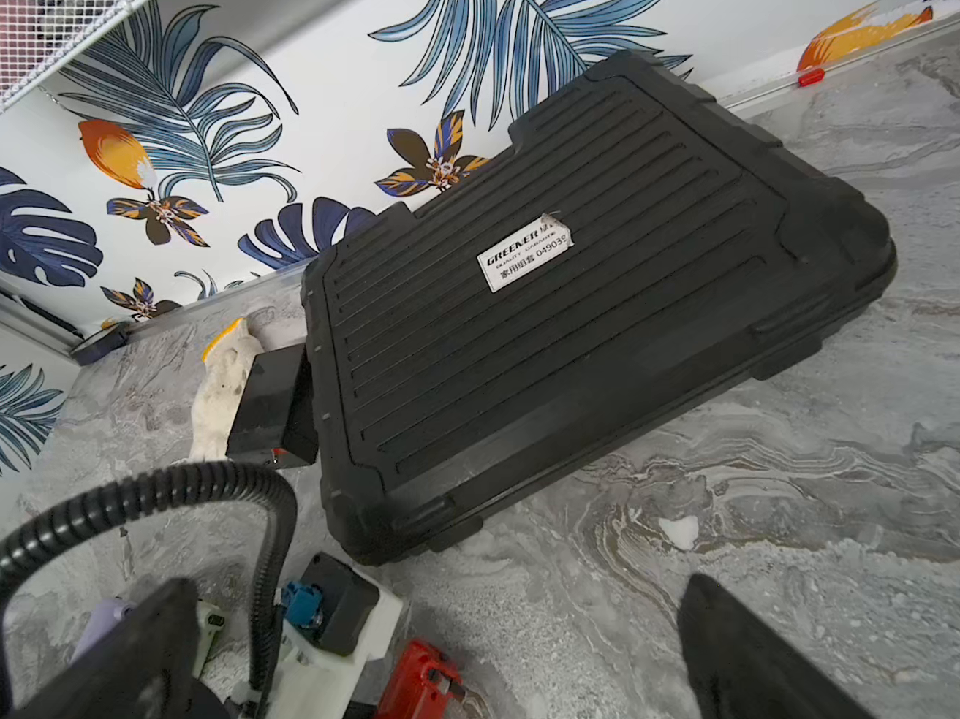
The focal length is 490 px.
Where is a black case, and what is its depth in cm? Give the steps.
Location: (476, 392)
Edges: (315, 414), (799, 159)
Span in pixels = √((799 − 315)² + (414 − 159)²) = 547 px
Actual span ≈ 35.6 cm
Distance = focal length × actual span ÷ span in pixels = 490 × 35.6 ÷ 547 = 31.9 cm
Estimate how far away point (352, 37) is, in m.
0.44
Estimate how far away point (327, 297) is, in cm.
44.2
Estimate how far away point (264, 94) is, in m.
0.49
